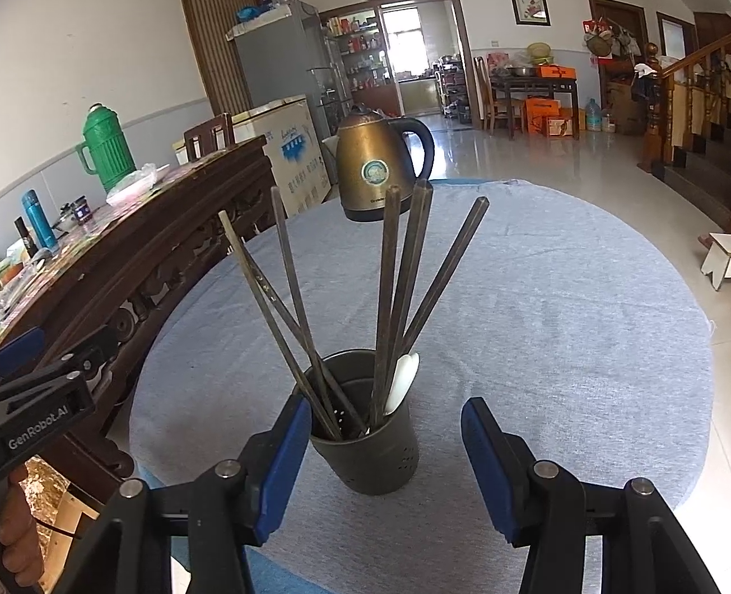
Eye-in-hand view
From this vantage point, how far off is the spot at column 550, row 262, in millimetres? 456 millimetres.
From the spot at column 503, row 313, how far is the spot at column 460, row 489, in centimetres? Roughly 22.8 centimetres.
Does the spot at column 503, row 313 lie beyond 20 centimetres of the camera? Yes
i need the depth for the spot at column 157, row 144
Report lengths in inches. Looks like 65.9 inches.
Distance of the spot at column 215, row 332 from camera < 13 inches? No
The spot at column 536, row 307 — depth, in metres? I'd say 0.390 metres.
